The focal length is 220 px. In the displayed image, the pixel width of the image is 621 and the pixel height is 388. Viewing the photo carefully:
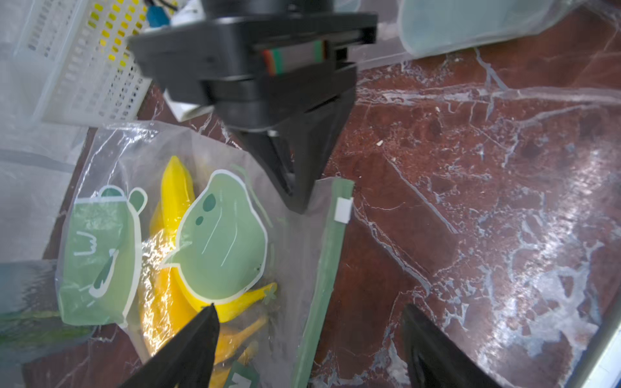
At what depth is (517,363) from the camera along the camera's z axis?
0.405ft

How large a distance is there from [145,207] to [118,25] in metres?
0.23

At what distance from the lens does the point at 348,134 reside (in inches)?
7.38

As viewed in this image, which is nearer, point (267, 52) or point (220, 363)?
point (267, 52)

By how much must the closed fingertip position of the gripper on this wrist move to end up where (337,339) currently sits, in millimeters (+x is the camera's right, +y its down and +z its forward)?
(21, 56, 74)

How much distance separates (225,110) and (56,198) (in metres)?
0.65

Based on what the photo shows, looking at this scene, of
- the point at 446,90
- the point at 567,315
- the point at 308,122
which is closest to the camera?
the point at 308,122

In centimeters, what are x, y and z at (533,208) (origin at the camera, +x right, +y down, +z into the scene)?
(13.4, 0.9, 12.9)

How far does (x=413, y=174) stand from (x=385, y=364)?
12.7 cm

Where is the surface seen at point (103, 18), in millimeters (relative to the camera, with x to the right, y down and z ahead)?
(-248, -197, 261)

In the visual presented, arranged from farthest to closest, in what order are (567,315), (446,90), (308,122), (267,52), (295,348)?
(295,348) > (446,90) > (567,315) > (308,122) > (267,52)

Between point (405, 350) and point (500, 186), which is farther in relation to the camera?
point (500, 186)

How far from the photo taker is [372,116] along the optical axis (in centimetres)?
18.1

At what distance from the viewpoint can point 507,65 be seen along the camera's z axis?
0.14 metres

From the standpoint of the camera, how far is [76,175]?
1.426ft

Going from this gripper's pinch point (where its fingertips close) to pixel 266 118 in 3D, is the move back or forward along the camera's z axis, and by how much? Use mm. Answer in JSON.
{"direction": "back", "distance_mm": 30}

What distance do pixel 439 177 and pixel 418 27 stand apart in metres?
0.12

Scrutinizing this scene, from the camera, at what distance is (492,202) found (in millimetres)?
138

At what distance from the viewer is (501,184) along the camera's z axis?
13.7 centimetres

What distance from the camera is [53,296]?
0.29 metres

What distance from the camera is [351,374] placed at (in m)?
0.16

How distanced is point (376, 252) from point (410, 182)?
0.181 feet

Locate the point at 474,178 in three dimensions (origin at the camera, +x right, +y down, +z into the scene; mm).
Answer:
(109, -9, 144)

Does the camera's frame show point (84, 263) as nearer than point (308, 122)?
No

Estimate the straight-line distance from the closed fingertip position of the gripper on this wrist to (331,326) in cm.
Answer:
9.3

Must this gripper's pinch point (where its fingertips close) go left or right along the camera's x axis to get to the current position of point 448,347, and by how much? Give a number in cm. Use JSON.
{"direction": "right", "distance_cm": 4.4}

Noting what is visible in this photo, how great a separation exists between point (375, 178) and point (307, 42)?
12.1 centimetres
